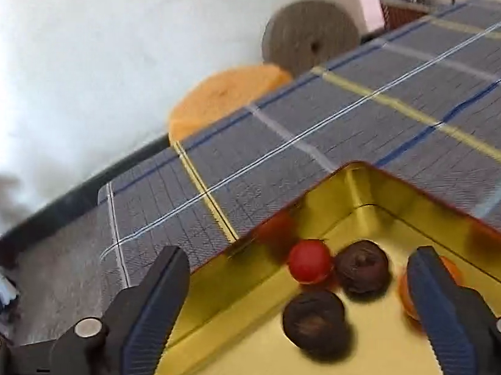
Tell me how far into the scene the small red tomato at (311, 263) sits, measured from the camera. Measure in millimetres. Its depth is about 239mm.
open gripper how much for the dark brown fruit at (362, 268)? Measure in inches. Probably around 1.4in.
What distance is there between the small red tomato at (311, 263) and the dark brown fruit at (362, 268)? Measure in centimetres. They're about 3.3cm apart.
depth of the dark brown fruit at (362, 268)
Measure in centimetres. Estimated at 23.0cm.
